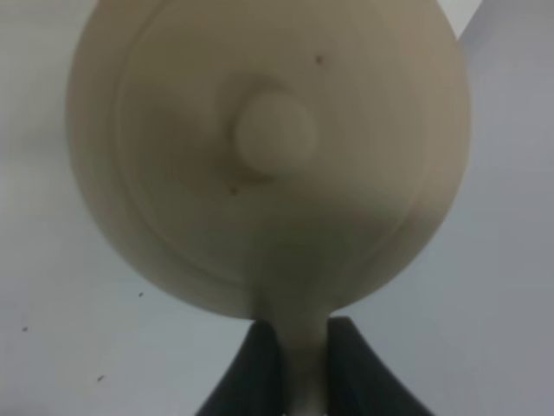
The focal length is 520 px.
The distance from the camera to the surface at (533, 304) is 0.447 metres.
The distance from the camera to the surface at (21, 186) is 0.202 metres.
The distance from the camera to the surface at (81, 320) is 0.282 metres.
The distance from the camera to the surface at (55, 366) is 0.291 metres.
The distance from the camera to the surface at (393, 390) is 0.086 metres.
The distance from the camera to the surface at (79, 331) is 0.287 metres.
